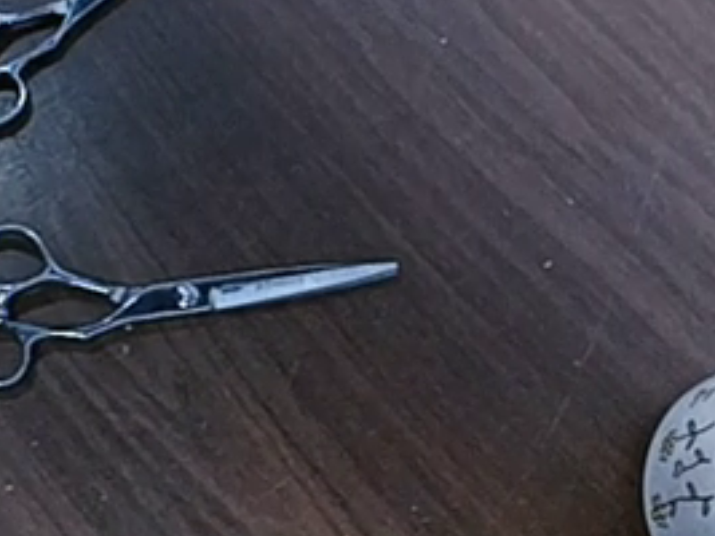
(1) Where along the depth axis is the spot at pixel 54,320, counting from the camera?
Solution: 29.4 centimetres
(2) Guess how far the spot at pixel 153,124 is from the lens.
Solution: 32.4 centimetres
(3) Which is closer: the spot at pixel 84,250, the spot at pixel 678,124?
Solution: the spot at pixel 84,250
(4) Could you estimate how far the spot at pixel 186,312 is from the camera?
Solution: 30.0 centimetres
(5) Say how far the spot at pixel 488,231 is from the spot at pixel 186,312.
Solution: 11.2 centimetres
